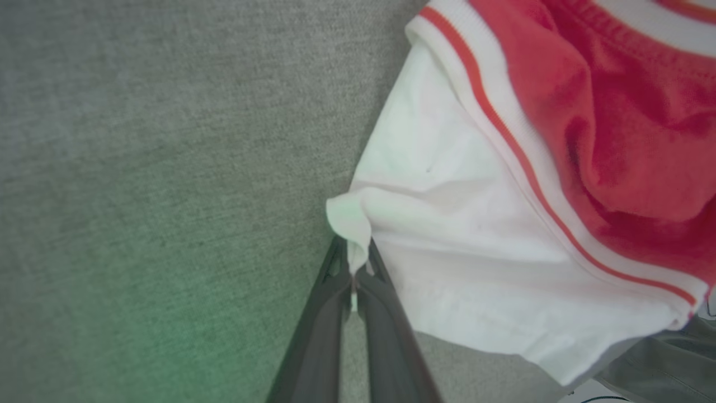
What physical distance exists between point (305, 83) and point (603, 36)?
0.104 metres

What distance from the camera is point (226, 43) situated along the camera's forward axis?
76mm

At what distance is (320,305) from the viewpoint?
70 mm

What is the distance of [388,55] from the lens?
92 millimetres

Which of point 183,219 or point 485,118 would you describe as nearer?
point 183,219

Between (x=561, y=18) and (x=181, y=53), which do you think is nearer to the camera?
(x=181, y=53)

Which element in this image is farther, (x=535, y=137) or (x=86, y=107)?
(x=535, y=137)

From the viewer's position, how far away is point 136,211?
0.074 metres

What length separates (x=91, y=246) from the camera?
72 millimetres

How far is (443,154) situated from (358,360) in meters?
0.088

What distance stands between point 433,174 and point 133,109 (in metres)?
0.096

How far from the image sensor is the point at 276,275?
3.59 inches

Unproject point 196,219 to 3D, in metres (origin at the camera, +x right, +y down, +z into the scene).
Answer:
(-0.048, 0.002, 0.080)

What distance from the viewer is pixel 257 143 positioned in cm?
8.2

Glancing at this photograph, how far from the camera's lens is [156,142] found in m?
0.073

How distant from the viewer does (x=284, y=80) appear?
0.082m

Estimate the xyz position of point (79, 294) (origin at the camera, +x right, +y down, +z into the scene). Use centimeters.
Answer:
(-7.9, 2.3, 7.3)

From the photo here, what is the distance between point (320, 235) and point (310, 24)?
0.067m

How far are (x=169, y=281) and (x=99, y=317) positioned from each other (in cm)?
2.2

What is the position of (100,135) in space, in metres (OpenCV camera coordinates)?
(-0.068, -0.020, 0.069)
